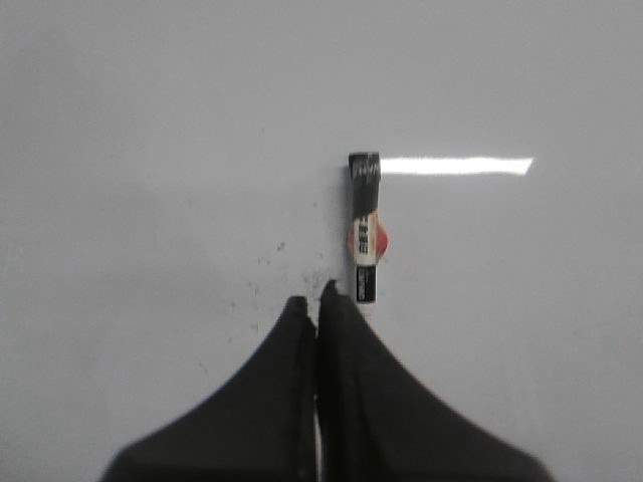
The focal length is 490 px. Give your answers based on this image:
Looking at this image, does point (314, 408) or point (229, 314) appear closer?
point (314, 408)

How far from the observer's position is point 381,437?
0.195 ft

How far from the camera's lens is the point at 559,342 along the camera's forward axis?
0.373 m

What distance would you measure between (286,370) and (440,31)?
1.078 ft

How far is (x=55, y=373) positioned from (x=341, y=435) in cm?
38.4

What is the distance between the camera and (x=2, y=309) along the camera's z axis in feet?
1.244

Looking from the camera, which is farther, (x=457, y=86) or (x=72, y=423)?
(x=72, y=423)

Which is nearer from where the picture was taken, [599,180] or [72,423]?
[599,180]

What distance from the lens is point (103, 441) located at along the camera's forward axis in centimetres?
38.9

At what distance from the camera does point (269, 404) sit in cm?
6.8

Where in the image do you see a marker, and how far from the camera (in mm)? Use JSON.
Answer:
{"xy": [364, 231], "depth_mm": 342}

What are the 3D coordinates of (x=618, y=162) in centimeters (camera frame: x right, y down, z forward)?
(21.2, -4.2, 35.8)

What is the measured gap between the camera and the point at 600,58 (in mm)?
351

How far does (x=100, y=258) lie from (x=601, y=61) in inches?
15.30

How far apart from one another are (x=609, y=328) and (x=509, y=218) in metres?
0.111

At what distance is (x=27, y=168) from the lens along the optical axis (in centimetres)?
36.7

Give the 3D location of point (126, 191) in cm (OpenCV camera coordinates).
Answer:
(-14.5, -2.2, 36.8)

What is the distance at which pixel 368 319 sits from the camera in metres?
0.375

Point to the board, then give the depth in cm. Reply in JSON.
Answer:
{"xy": [152, 151], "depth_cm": 36.4}
